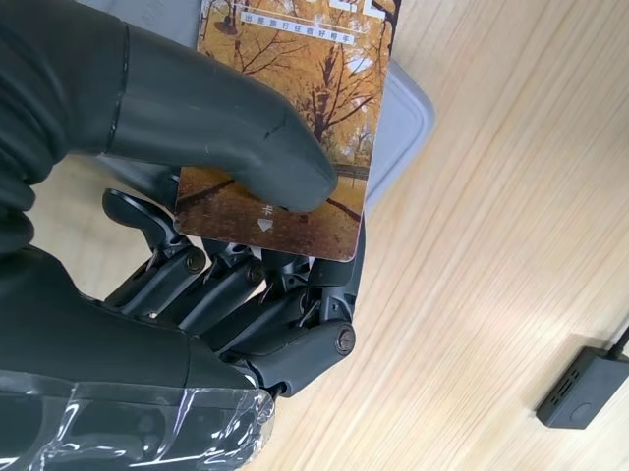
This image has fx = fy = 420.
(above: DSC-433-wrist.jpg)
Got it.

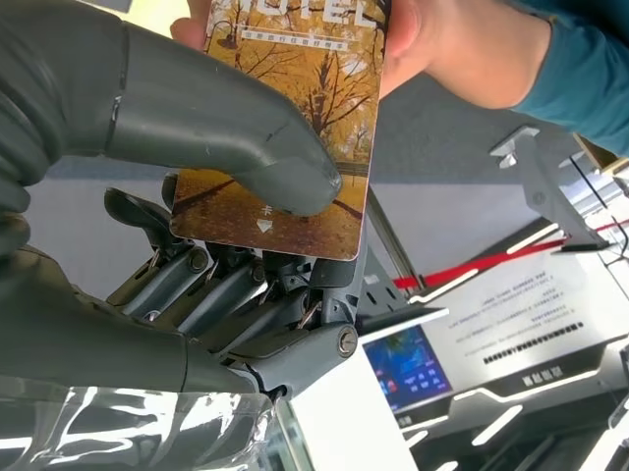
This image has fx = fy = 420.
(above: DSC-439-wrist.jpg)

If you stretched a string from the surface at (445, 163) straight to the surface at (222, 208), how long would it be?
around 2916 mm
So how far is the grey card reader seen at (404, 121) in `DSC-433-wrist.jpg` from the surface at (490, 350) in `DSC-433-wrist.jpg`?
around 182 mm
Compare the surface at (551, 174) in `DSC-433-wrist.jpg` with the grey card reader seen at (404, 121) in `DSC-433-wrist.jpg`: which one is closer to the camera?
the grey card reader seen at (404, 121) in `DSC-433-wrist.jpg`
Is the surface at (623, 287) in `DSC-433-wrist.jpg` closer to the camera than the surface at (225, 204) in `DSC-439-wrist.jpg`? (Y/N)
N
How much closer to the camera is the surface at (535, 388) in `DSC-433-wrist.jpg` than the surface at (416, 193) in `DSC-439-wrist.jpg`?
2710 mm
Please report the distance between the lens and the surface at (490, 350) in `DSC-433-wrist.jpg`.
around 276 mm
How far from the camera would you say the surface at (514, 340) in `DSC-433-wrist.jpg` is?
around 278 mm
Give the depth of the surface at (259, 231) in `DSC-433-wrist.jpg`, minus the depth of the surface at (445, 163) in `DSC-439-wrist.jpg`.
-2728 mm
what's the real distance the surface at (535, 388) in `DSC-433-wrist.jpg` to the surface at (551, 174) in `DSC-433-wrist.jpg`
around 172 mm
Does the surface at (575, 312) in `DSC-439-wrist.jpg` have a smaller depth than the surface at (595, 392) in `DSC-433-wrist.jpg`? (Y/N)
N
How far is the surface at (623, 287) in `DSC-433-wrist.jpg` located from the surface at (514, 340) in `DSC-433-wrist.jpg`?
around 86 mm
